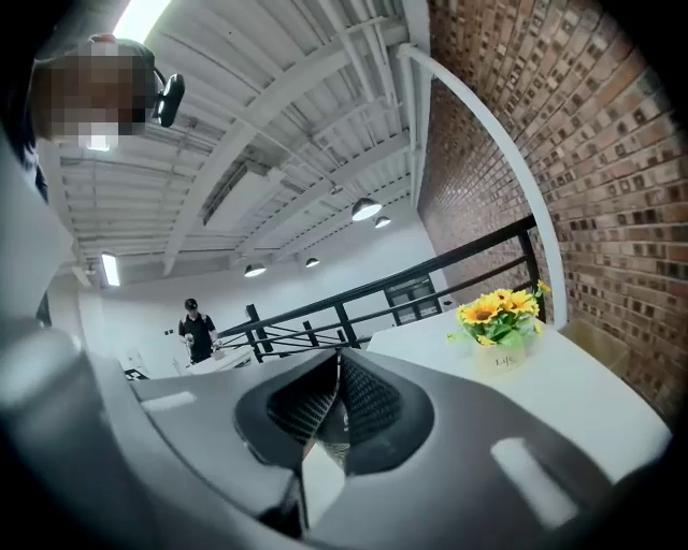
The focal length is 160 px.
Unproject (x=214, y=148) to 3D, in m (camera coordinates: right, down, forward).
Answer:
(-1.382, -1.297, 1.231)

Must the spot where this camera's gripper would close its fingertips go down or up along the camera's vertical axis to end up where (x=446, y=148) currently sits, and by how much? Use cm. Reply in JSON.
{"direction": "up", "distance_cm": 135.5}

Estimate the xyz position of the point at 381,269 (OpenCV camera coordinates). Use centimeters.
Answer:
(134.4, 2.6, 547.6)

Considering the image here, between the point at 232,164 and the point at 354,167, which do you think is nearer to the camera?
the point at 232,164

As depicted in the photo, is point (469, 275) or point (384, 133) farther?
point (469, 275)

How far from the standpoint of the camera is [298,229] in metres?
4.526

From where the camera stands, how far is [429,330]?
56.0cm

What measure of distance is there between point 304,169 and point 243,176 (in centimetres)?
104.9

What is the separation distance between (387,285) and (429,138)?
198.1 centimetres

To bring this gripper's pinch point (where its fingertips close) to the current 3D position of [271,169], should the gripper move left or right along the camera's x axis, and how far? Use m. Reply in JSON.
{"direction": "left", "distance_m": 0.854}

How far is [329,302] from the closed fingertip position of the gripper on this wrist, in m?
1.155

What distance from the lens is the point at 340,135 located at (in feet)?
5.933

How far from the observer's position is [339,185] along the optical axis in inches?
88.48

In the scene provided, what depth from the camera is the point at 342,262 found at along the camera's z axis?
5.979m

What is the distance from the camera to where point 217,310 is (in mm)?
3381

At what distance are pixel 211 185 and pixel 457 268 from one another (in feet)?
14.159

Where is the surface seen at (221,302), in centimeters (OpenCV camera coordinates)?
(-308.8, 88.0, 356.1)

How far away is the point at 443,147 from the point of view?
1.385 meters

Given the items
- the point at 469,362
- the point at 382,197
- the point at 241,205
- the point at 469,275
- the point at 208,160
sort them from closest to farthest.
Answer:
1. the point at 469,362
2. the point at 208,160
3. the point at 241,205
4. the point at 469,275
5. the point at 382,197

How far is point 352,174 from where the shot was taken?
2.479 meters

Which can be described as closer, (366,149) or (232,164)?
(232,164)

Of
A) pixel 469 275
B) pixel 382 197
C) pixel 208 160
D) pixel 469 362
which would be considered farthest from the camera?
pixel 382 197

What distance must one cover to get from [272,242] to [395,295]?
4.370 m

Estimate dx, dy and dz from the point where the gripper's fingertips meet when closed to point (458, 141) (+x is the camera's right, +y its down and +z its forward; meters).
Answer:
(1.071, -1.216, 0.948)

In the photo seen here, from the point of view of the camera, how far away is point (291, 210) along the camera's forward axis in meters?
3.000

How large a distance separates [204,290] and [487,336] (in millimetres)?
4782

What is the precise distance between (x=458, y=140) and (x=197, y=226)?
12.630 feet
